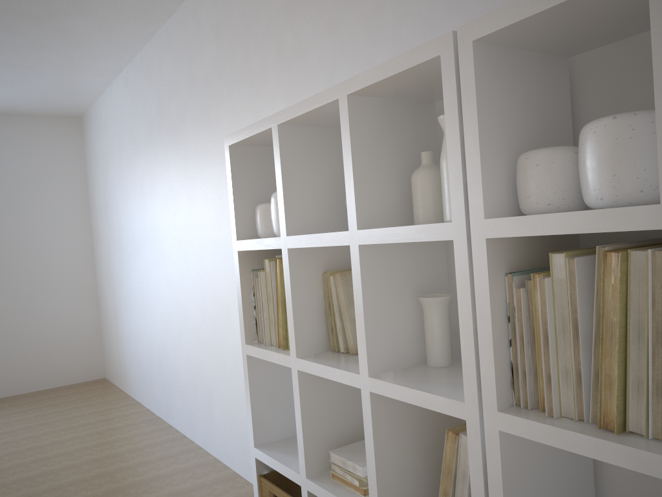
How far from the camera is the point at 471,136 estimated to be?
3.97ft

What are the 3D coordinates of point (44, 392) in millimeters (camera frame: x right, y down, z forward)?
(-2863, 1349, 5736)

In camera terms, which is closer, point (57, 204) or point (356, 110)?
point (356, 110)

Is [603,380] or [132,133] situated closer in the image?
[603,380]

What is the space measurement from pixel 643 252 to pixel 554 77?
54 cm

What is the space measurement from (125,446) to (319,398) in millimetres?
2552

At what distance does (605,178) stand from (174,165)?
3.20m

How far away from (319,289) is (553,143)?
0.93 metres

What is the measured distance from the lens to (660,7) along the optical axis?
0.88 m

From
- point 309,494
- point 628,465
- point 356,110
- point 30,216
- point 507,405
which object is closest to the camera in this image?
point 628,465

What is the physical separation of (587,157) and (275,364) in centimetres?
158

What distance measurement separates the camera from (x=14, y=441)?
4254 mm

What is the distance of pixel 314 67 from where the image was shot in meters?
2.31

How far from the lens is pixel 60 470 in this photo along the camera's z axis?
360 centimetres

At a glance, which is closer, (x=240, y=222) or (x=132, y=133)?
(x=240, y=222)

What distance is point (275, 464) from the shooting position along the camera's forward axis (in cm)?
212

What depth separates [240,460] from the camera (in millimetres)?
3298

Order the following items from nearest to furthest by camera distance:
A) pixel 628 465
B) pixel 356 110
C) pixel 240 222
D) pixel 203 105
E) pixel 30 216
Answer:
1. pixel 628 465
2. pixel 356 110
3. pixel 240 222
4. pixel 203 105
5. pixel 30 216

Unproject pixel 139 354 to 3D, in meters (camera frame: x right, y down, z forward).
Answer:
(-1.64, 0.84, 4.93)

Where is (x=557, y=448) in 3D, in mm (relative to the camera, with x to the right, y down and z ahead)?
(525, 442, 1327)

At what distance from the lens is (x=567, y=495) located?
4.42ft

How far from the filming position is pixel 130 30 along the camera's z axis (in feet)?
12.4

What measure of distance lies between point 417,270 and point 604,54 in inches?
28.8
